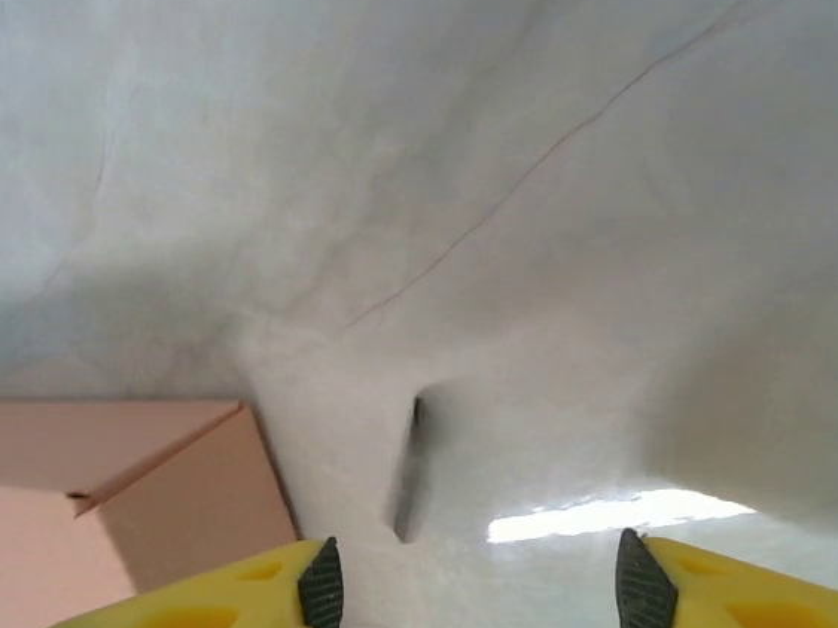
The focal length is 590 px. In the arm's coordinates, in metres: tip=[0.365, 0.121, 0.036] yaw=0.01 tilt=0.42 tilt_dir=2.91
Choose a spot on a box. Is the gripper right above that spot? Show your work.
Box: pixel (130, 496)
Spot straight below the gripper: (529, 484)
Offset right in the picture: about -0.068 m
Offset up in the picture: about 0.002 m
Picture right, in the arm's axes = (cos(yaw), sin(yaw)) = (cos(0.01), sin(0.01)) = (1.000, 0.010)
Picture up, in the arm's axes = (-sin(yaw), cos(yaw)) = (-0.010, 1.000)
Move = offset right * picture right + offset up * picture up = -0.068 * (1.000, 0.010) + 0.002 * (-0.010, 1.000) = (-0.068, 0.001) m
New position = tip + move = (0.365, 0.121) + (-0.068, 0.001) = (0.297, 0.122) m
Length of the move = sqrt((-0.068)^2 + 0.001^2) = 0.068 m
Lined up (within 0.02 m)? 0.068 >= 0.02, so no
